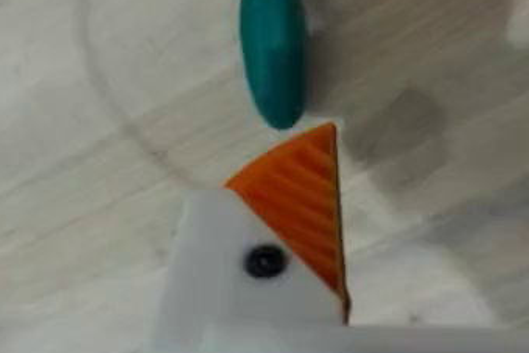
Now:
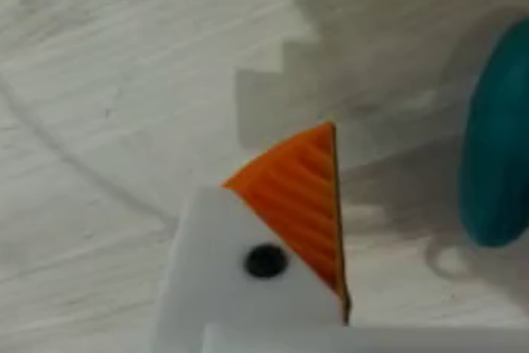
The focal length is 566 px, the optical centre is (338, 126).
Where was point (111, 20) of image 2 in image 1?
[14, 3]
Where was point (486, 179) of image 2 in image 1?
[251, 70]
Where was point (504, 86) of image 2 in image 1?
[245, 4]
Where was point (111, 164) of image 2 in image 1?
[24, 109]
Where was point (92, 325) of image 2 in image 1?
[23, 253]
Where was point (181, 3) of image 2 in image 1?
out of view
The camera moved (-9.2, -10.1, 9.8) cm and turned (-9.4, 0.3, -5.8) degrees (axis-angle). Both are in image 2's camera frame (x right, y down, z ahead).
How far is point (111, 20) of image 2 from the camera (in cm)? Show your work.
Same point in image 1: (14, 3)
Lens distortion: small
Without the rotation = (14, 3) rotated by (9.4, -0.3, 5.8) degrees = (11, -134)
Disparity in y = -134 − 20 = -154 px
Pixels from centre = -134 − 126 = -260 px
Depth = (focal length × move down − pixels from centre × move ahead) / disparity = (566 × (-10.1) − (-260) × 9.8) / (-154) = (-5716.6 − (-2548)) / (-154) = -3168.6 / (-154) = 20.6 cm
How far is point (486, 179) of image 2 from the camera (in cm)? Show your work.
Same point in image 1: (251, 70)
Lens distortion: small
Without the rotation = (251, 70) rotated by (9.4, -0.3, 5.8) degrees = (256, -35)
Disparity in x = 256 − 486 = -230 px
Pixels from centre = 256 − 338 = -82 px
Depth = (focal length × move right − pixels from centre × move ahead) / disparity = (566 × (-9.2) − (-82) × 9.8) / (-230) = (-5207.2 − (-803.6)) / (-230) = -4403.6 / (-230) = 19.1 cm
